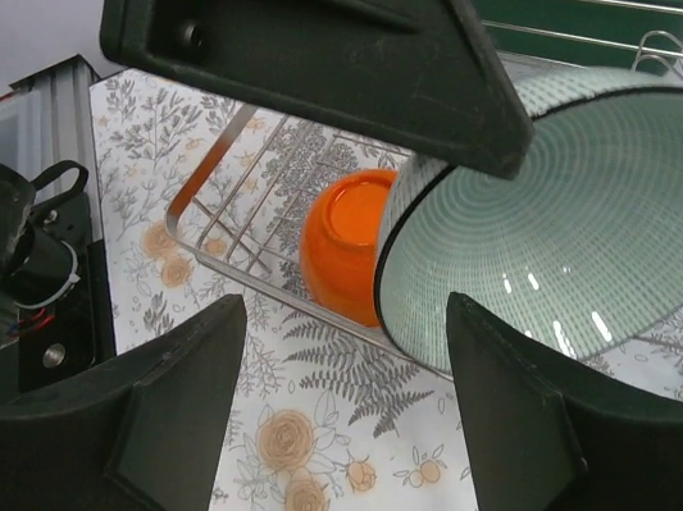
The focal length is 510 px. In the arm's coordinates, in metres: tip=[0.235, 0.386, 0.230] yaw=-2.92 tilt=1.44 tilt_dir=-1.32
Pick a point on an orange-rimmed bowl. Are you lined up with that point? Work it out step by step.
Orange-rimmed bowl: pixel (338, 238)
Spot straight below the gripper: (414, 441)
Gap right in the image ~ -0.032 m
Gap up in the image ~ 0.105 m
Image right, in the arm's axes = (cos(yaw), sin(yaw)) = (cos(-2.92), sin(-2.92)) = (-0.976, -0.220)
Image up, in the arm's axes = (-sin(yaw), cos(yaw)) = (0.220, -0.976)
Move = gap right * image right + gap up * image up = -0.032 * (-0.976, -0.220) + 0.105 * (0.220, -0.976) = (0.054, -0.095) m
New position = tip + move = (0.235, 0.386) + (0.054, -0.095) = (0.289, 0.291) m
Length of the move = sqrt(0.054**2 + (-0.095)**2) = 0.109 m
Lined up (within 0.02 m)? 0.109 >= 0.02, so no
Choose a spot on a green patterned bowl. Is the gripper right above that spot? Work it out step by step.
Green patterned bowl: pixel (628, 206)
Spot straight below the gripper: (414, 441)
Gap right in the image ~ 0.092 m
Gap up in the image ~ 0.035 m
Image right, in the arm's axes = (cos(yaw), sin(yaw)) = (cos(-2.92), sin(-2.92)) = (-0.976, -0.220)
Image up, in the arm's axes = (-sin(yaw), cos(yaw)) = (0.220, -0.976)
Move = gap right * image right + gap up * image up = 0.092 * (-0.976, -0.220) + 0.035 * (0.220, -0.976) = (-0.082, -0.054) m
New position = tip + move = (0.235, 0.386) + (-0.082, -0.054) = (0.153, 0.332) m
Length of the move = sqrt((-0.082)**2 + (-0.054)**2) = 0.098 m
Lined up (within 0.02 m)? 0.098 >= 0.02, so no
